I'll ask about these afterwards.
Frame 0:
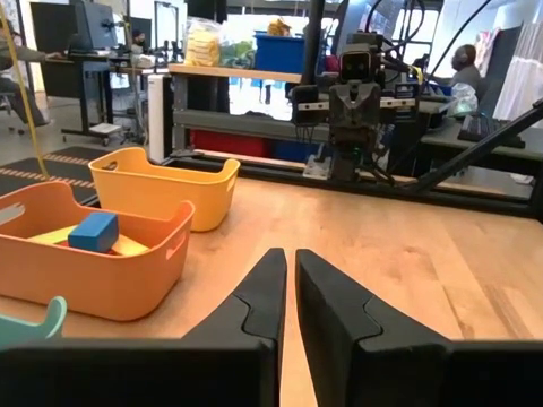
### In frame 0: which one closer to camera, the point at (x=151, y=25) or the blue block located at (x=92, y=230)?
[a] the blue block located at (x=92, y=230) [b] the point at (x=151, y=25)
a

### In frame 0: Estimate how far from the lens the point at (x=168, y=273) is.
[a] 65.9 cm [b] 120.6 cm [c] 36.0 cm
c

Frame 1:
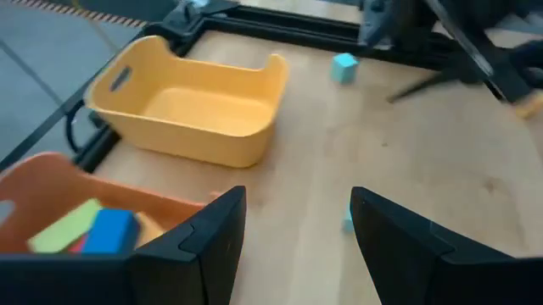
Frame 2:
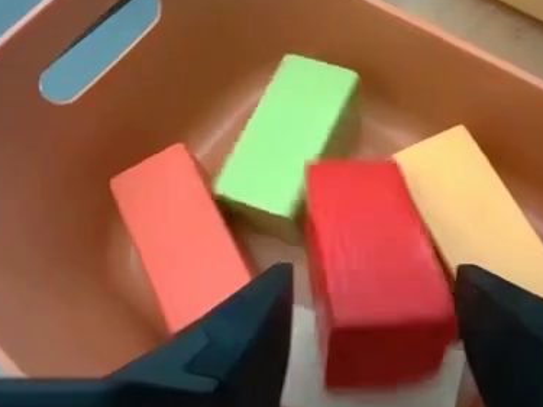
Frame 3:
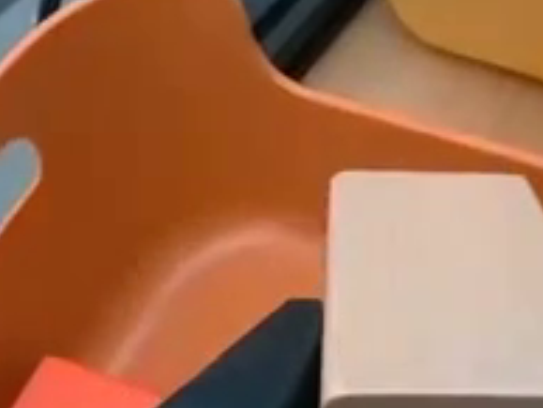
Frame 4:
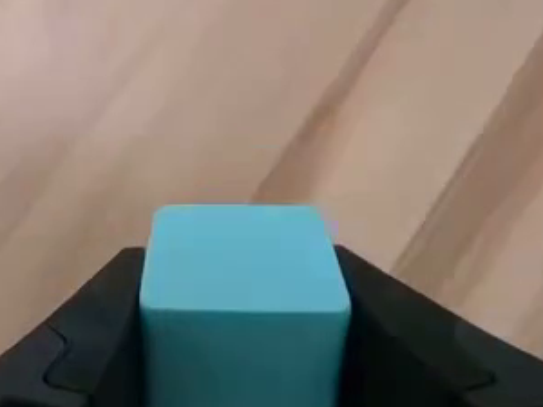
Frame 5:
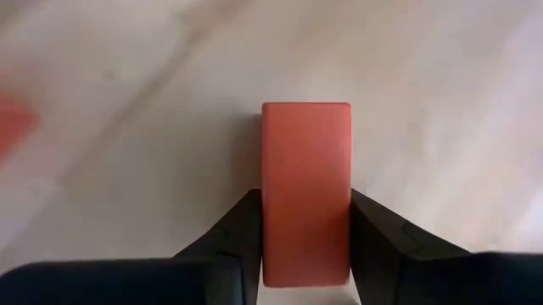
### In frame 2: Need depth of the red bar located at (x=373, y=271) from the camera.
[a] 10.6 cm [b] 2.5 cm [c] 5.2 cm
a

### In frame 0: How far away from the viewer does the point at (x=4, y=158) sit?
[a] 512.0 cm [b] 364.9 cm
b

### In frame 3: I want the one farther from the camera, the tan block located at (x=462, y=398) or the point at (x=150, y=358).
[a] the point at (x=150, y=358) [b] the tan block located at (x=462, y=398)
a

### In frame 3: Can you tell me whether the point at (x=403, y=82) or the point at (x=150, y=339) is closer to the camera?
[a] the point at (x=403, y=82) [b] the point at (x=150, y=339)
b

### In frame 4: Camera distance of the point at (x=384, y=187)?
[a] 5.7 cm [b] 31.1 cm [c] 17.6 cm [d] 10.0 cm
c

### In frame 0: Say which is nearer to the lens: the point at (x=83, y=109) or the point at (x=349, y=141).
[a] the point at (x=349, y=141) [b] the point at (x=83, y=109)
a

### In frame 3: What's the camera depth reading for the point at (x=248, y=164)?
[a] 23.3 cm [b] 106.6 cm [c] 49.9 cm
a

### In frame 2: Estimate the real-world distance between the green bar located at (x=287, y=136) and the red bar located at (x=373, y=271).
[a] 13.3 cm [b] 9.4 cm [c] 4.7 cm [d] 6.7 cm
d

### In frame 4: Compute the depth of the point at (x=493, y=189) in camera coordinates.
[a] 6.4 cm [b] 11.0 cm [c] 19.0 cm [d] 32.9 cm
c

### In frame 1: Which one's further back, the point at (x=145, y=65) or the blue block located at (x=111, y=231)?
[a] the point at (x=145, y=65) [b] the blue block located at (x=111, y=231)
a

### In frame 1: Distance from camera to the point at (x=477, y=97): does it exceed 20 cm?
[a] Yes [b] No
a

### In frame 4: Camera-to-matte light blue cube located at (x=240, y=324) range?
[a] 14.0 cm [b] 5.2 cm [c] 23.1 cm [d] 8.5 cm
d

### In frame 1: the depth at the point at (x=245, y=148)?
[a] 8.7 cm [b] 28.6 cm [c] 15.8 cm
b

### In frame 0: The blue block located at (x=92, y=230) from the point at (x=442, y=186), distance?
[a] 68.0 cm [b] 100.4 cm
a

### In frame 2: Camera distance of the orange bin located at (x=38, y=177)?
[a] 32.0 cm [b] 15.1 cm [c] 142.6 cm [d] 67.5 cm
b

